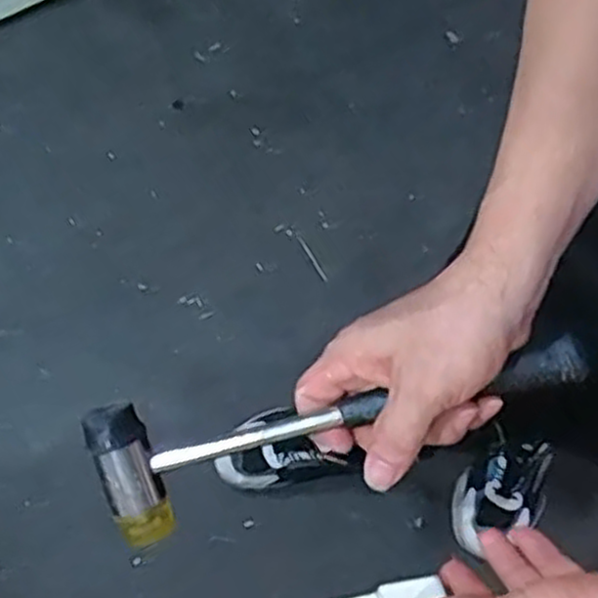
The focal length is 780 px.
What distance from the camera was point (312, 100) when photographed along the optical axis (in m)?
1.432

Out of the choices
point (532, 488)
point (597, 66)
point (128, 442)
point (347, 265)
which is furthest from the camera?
point (347, 265)

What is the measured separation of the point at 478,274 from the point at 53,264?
1041mm

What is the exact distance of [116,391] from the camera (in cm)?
125.2

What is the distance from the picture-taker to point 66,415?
1.221 metres

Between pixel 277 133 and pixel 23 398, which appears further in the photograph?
pixel 277 133

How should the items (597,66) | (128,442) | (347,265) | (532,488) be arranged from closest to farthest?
(597,66) → (128,442) → (532,488) → (347,265)

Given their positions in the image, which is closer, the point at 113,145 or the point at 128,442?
the point at 128,442

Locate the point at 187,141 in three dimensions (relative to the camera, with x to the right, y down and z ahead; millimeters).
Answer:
(-206, -291, 1404)

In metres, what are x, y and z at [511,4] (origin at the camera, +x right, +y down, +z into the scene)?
(0.419, -0.586, 1.564)

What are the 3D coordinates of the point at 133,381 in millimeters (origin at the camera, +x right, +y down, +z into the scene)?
(-271, 134, 1251)

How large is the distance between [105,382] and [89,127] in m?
0.466

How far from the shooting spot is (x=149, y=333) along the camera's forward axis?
128.4cm

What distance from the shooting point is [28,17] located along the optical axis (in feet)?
4.870

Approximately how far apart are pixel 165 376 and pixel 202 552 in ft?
0.919

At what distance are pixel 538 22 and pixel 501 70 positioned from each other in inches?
44.96

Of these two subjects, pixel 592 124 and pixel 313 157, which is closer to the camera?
pixel 592 124

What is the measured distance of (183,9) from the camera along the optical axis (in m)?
1.473

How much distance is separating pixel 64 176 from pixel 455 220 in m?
0.695

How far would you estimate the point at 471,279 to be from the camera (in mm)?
415

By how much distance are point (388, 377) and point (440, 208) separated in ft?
3.255

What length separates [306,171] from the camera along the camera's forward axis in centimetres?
138.7

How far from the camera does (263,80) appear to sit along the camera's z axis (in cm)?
144.3
